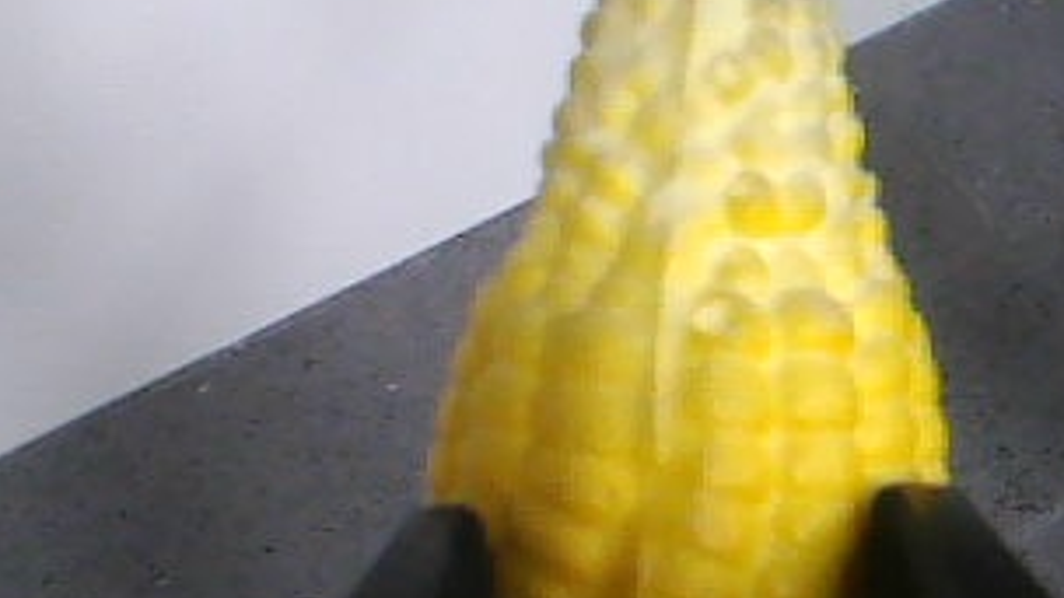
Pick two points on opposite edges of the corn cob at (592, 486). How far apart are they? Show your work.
Actual span ≈ 3.0 cm
Endpoints: (432, 486), (880, 486)
Span in pixels = 880 − 432 = 448 px
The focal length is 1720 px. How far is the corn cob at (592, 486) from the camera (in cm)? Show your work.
Depth = focal length × actual span / span in pixels = 1720 × 3.0 / 448 = 11.5 cm
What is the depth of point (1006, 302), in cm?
65.4
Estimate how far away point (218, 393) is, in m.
0.628
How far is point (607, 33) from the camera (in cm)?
12.0
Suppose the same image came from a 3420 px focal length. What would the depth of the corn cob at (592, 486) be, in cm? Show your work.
Depth = focal length × actual span / span in pixels = 3420 × 3.0 / 448 = 22.9 cm
